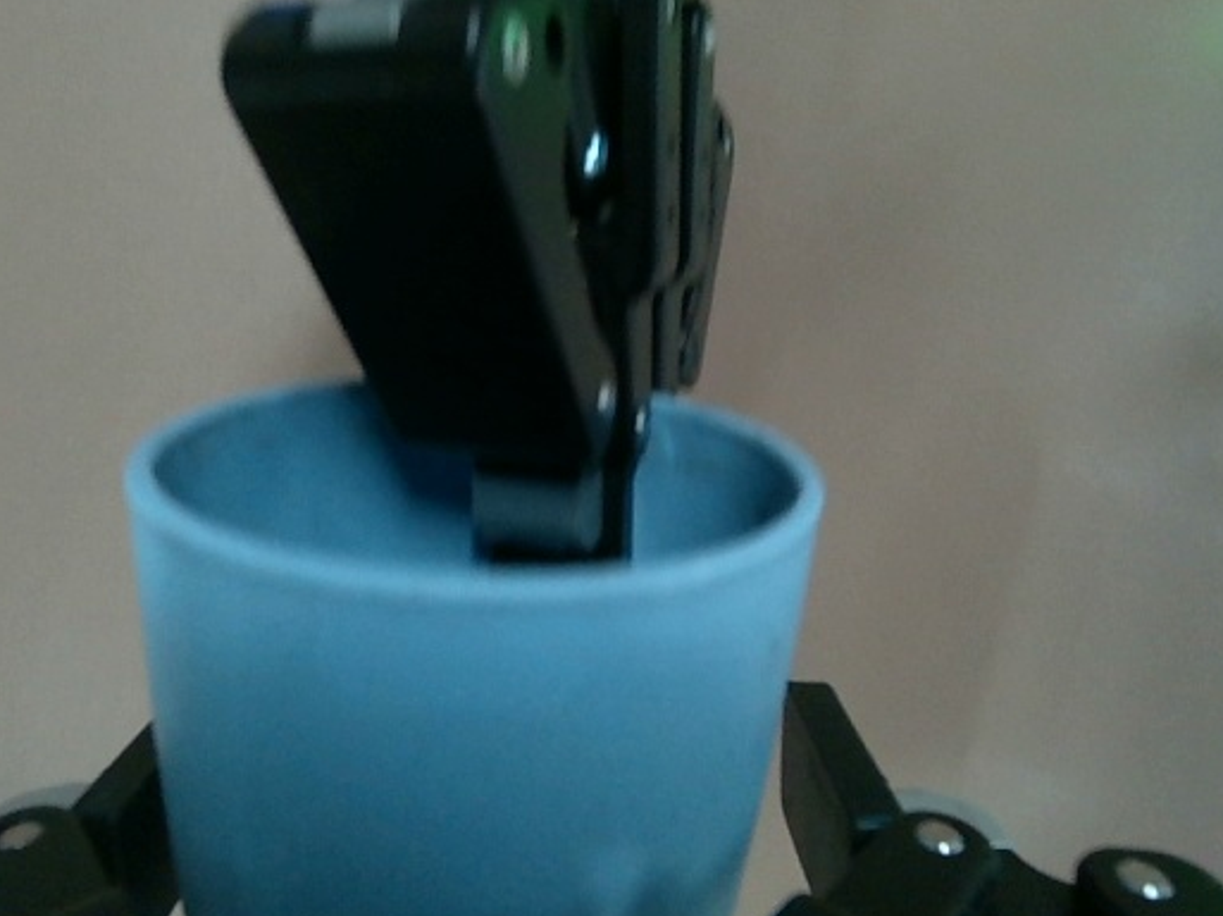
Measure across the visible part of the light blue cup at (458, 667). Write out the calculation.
Actual size ≈ 7.8 cm
Opposite edges: (151, 667), (787, 667)
Apparent size = 787 - 151 = 636 px
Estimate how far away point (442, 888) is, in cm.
9.9
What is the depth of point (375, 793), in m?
0.10
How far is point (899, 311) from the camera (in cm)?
49.2
